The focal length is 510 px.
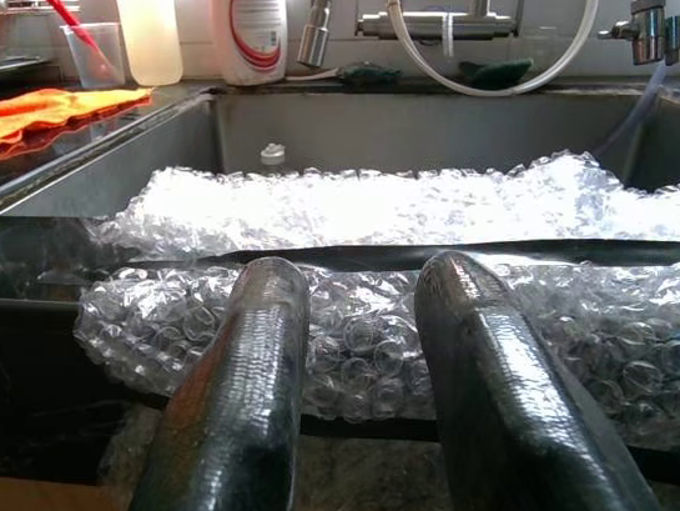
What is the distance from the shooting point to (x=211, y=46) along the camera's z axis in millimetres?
671

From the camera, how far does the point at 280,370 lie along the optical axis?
65 mm

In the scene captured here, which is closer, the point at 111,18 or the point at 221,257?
the point at 221,257

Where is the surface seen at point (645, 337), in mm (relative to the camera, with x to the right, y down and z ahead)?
(93, 25, 153)

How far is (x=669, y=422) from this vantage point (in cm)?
15.3

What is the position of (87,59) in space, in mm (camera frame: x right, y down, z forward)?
(-319, -247, 619)

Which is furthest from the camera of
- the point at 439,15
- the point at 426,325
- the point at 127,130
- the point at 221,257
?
the point at 439,15

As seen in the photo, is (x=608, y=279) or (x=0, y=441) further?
(x=0, y=441)

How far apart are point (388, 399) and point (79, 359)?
120 millimetres

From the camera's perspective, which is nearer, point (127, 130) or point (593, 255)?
point (593, 255)

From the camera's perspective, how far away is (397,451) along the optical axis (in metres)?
0.17

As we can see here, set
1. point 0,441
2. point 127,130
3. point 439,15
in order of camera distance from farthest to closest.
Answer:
point 439,15, point 127,130, point 0,441

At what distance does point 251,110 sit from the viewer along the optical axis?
0.64 meters

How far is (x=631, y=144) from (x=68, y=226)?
0.61 meters

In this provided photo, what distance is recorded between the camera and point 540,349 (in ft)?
0.22

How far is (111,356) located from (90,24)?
591 millimetres

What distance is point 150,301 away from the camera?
0.17m

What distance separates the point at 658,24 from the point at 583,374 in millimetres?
396

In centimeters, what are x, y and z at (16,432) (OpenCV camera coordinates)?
(-14.4, 7.9, 21.7)

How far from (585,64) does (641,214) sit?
523 millimetres

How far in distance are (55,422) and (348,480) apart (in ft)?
0.42

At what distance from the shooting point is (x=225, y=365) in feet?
0.21

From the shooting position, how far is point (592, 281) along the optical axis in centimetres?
16.1
